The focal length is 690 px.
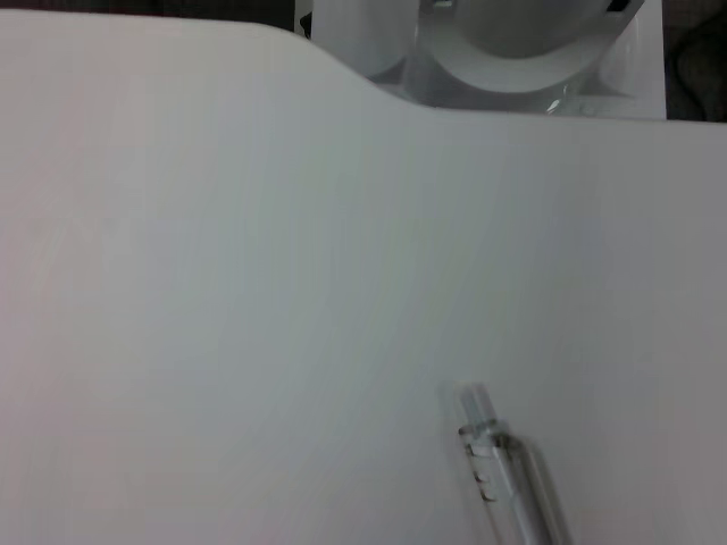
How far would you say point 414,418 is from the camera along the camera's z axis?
19.3 centimetres

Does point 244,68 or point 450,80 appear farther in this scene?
point 450,80

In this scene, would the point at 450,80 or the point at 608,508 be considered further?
the point at 450,80

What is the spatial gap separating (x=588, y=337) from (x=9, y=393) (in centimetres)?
16.3

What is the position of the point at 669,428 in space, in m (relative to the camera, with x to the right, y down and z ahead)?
(0.084, 0.044, 0.195)

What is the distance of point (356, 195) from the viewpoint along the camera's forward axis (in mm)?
205

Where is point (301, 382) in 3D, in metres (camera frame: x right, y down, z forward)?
(-0.020, 0.031, 0.194)

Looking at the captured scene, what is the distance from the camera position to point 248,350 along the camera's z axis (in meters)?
0.196

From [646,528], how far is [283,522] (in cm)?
9.9

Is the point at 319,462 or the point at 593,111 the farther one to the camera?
the point at 593,111

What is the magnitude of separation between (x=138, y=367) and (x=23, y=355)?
0.032m

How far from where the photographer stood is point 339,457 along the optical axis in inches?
7.51

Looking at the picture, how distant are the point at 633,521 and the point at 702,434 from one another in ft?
0.104

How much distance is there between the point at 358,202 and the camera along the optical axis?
0.205 meters

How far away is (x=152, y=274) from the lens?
19.9 centimetres

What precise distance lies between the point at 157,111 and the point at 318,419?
10.4 centimetres

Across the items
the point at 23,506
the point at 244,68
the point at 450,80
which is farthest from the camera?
the point at 450,80

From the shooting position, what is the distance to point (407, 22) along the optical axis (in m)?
0.680

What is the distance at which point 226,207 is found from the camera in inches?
8.00

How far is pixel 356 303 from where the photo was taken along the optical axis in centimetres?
19.9

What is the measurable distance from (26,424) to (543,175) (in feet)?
0.536

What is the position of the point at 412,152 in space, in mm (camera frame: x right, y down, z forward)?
(13, -37, 208)

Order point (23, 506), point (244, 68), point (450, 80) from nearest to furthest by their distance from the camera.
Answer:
point (23, 506) < point (244, 68) < point (450, 80)
